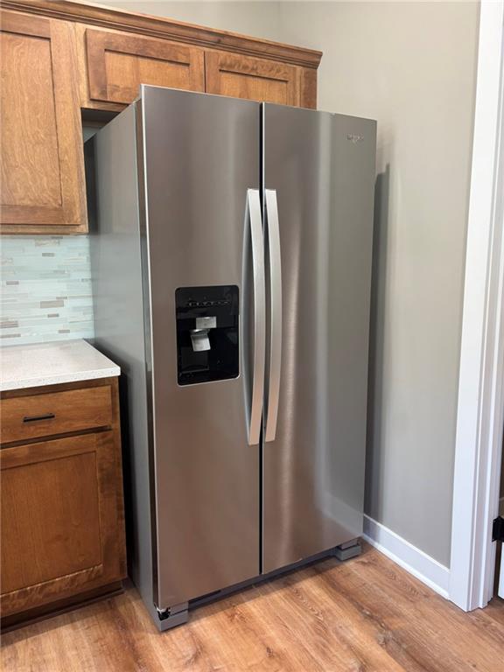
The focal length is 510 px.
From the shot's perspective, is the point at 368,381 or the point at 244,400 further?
the point at 368,381

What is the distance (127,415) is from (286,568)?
93 centimetres

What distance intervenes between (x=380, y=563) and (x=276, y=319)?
3.89ft

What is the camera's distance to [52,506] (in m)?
1.74

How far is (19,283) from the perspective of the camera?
2.14 m

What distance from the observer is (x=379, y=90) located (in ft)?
6.70

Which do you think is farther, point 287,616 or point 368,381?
point 368,381

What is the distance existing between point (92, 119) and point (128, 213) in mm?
676

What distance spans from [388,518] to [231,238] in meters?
1.39

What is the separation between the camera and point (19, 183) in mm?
1822

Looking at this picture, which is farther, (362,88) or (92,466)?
(362,88)

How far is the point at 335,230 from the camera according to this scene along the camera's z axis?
1.89 m

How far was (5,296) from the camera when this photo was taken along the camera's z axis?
6.97ft

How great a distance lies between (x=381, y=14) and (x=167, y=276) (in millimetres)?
1370

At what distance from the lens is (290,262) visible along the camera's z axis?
70.7 inches

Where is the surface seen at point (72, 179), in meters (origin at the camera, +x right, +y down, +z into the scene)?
(-0.67, -0.58, 1.90)

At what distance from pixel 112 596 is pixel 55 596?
0.24 metres

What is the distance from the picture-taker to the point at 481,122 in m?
1.63

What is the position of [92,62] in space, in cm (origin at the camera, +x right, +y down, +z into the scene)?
(-58, -99, 186)

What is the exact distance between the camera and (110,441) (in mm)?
1818

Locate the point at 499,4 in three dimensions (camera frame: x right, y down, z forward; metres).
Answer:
(0.75, -1.00, 1.54)
